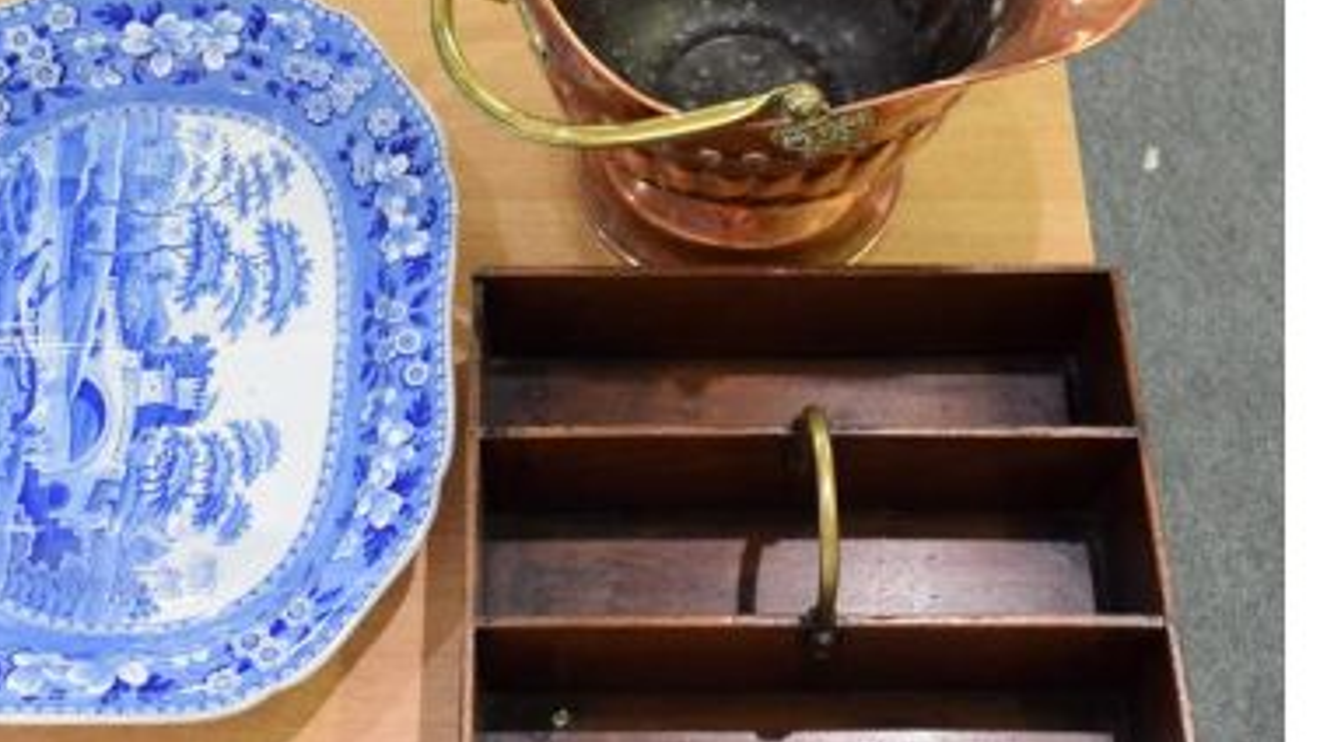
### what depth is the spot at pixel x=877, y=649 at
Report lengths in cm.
Roughly 123.1 centimeters.

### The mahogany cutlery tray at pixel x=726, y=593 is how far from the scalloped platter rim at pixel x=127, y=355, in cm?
Roughly 34.5 centimeters.

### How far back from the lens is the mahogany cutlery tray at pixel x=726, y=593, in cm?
Roughly 130.0 centimeters.

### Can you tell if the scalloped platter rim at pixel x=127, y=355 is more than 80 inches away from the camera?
Nope.

